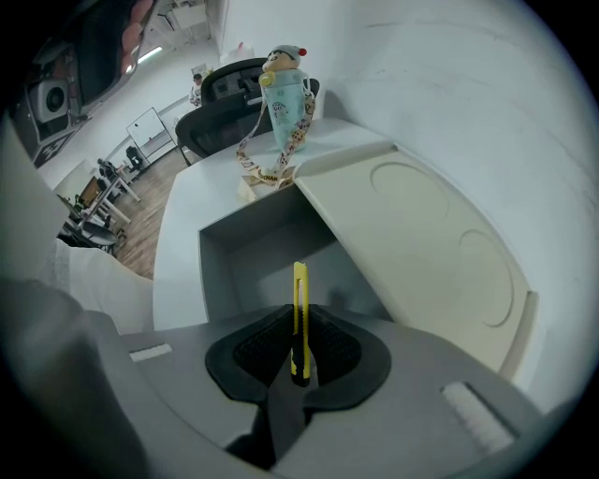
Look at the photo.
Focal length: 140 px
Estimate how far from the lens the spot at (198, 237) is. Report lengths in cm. approx. 11.1 cm
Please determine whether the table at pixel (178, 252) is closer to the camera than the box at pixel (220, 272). no
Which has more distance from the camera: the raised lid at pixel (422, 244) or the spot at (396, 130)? the spot at (396, 130)
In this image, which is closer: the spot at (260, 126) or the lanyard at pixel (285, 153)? the lanyard at pixel (285, 153)
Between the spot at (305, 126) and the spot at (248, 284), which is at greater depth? the spot at (305, 126)
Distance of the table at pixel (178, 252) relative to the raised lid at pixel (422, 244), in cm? approx. 29.4 cm
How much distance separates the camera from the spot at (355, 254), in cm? approx. 8.3 cm
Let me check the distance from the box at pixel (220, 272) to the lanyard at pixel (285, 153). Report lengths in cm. approx. 23.0 cm
